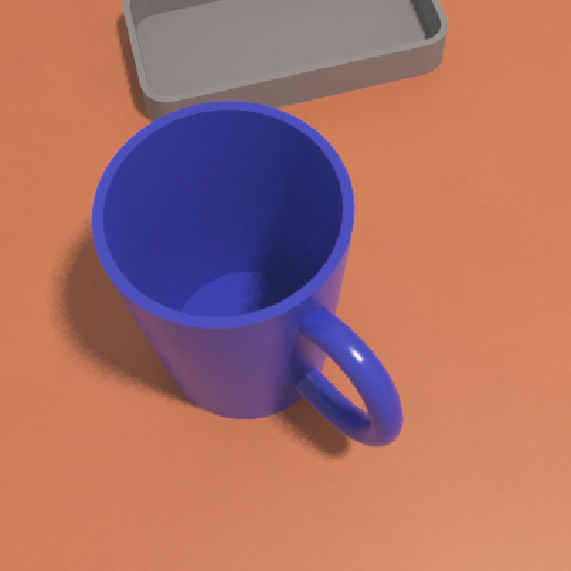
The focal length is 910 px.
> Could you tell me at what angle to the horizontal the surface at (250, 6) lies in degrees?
0
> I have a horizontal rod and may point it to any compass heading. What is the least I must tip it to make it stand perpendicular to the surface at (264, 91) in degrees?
0
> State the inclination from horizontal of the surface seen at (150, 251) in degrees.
86
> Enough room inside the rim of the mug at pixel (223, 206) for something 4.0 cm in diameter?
yes
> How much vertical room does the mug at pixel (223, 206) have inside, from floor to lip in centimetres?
9.5
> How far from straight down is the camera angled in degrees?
26
